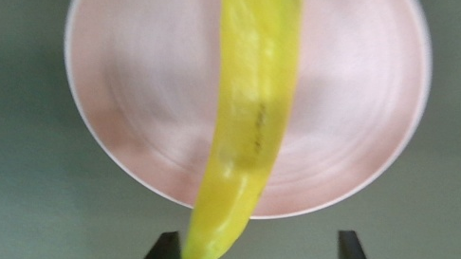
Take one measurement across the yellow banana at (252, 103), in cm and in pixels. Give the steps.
Real span ~ 3.5 cm
Edges: (218, 98), (290, 109)
Apparent span = sqrt((290 - 218)**2 + (109 - 98)**2) = 73 px
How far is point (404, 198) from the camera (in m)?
0.277
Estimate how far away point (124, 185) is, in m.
0.273
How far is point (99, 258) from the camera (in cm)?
31.9
